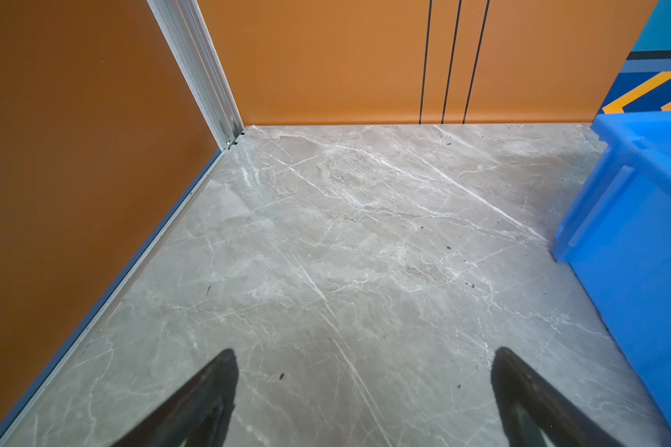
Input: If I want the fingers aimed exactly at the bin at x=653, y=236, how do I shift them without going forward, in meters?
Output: 0.169 m to the right, 0.008 m up.
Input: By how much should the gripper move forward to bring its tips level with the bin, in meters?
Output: 0.068 m.
